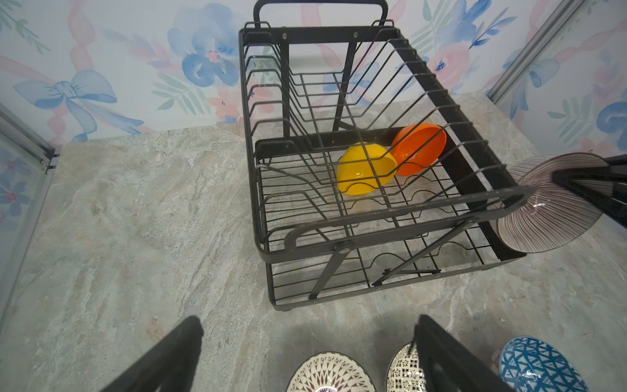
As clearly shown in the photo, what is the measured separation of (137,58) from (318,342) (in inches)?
21.49

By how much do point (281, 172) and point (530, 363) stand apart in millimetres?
490

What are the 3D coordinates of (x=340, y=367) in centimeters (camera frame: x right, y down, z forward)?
(4.2, 20.4, 28.8)

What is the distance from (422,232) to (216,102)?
49.8cm

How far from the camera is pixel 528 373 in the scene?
1.039ft

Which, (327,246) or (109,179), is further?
(109,179)

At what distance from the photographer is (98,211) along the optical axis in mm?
396

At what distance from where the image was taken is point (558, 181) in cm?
25.9

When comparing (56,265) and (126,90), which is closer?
(56,265)

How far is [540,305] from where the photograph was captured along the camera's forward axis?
0.382 metres

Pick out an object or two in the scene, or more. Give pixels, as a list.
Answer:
- orange bowl (409, 162)
- yellow bowl (364, 170)
- black wire dish rack (390, 234)

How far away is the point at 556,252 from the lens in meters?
0.435

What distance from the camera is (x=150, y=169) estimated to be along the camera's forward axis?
1.468 feet

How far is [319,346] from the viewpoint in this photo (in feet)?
1.072

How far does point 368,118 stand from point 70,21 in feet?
1.901

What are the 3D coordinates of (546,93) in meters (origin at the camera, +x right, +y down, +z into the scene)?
(0.642, -0.271, 0.589)

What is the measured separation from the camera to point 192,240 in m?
0.385
